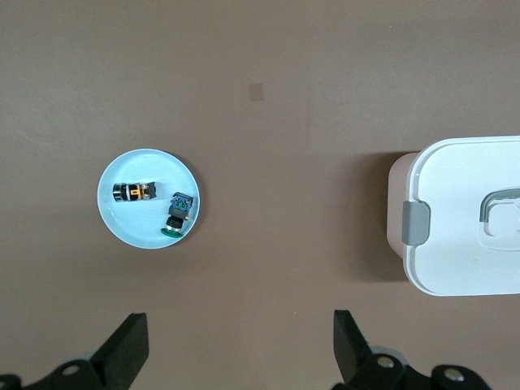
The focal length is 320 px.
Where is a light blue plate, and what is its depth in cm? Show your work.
Pixel: (136, 221)
Endpoints: (97, 198), (199, 198)
Size in pixels = 199 - 97 = 102 px
True size ≈ 18.4 cm
Depth = focal length * true size / size in pixels = 320 * 18.4 / 102 = 57.7 cm
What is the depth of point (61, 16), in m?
0.54
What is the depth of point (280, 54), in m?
0.56
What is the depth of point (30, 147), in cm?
56.9
